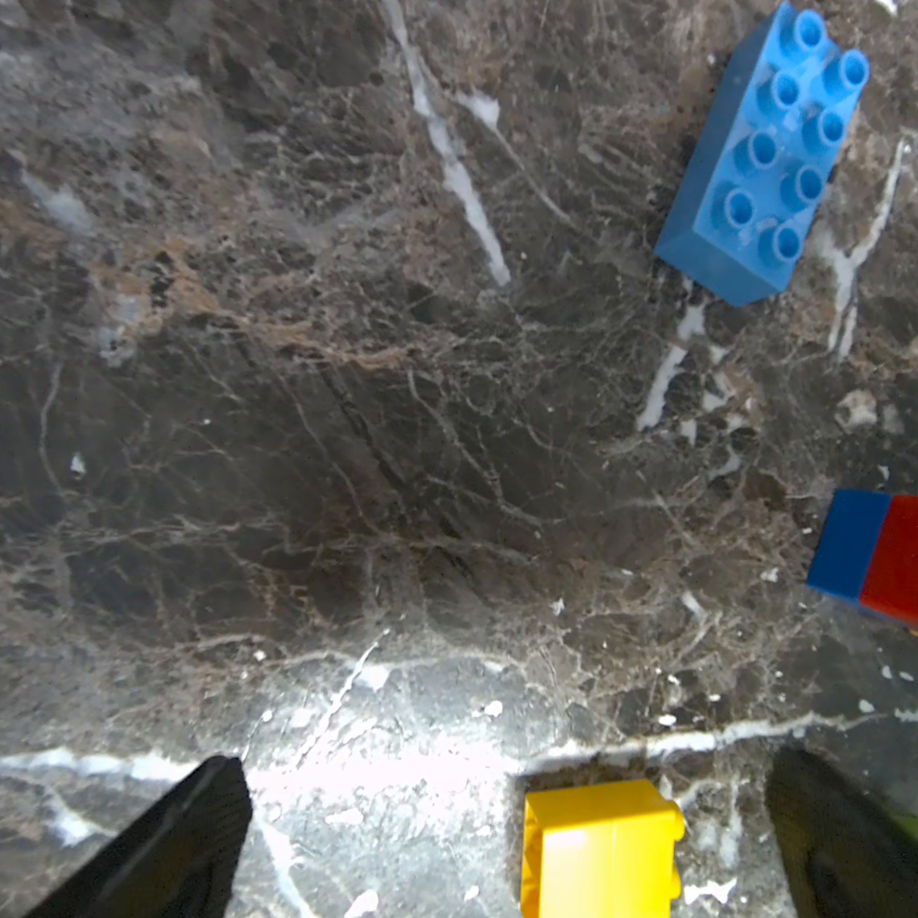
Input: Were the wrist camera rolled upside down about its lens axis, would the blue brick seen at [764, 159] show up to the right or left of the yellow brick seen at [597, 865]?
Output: left
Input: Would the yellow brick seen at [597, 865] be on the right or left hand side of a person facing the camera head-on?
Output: left
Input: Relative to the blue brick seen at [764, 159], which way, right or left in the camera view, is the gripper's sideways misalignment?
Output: left
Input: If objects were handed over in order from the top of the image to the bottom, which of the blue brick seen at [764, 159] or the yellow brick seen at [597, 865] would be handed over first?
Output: the blue brick
